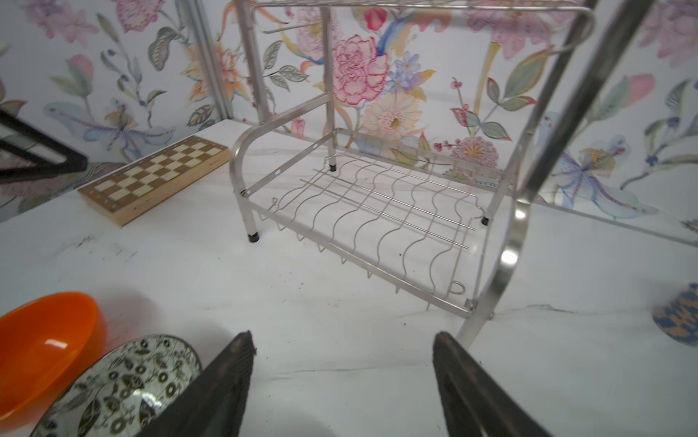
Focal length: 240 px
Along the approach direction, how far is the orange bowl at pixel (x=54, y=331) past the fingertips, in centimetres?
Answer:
Estimated 11.3 cm.
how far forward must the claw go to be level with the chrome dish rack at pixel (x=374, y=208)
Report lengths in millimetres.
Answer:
338 mm forward.
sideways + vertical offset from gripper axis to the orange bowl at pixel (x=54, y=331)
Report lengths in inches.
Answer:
To center the orange bowl at pixel (x=54, y=331) on the tool axis, the gripper moves 12.1 in left and 5.4 in down.
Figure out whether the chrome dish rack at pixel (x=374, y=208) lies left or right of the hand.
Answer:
right
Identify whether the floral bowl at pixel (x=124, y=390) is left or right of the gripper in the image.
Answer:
Left, I think.
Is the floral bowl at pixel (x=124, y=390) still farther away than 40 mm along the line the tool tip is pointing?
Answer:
Yep
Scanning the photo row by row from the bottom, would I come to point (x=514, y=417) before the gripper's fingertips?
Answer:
Yep.
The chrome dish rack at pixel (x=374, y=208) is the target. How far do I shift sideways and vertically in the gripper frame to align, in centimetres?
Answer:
The gripper should go 5.8 cm right and 10.8 cm down.
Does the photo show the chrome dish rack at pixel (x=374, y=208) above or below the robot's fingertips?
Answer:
The chrome dish rack at pixel (x=374, y=208) appears above the robot's fingertips in the photo.
